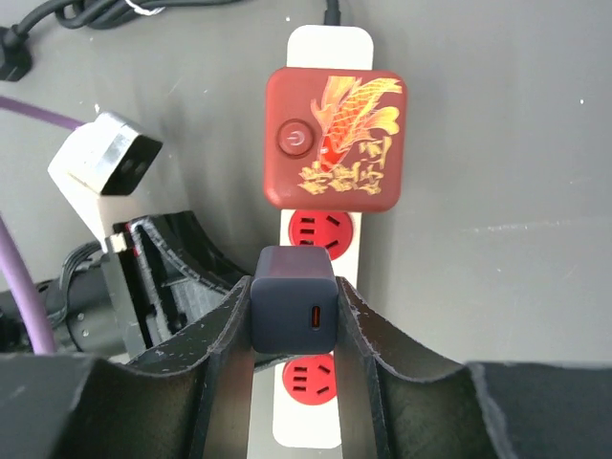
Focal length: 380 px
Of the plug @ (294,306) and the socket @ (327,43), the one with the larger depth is the socket.
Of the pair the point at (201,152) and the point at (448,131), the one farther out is the point at (201,152).
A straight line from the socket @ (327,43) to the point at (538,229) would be 0.157 m long.
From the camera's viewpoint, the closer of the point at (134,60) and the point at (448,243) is the point at (448,243).
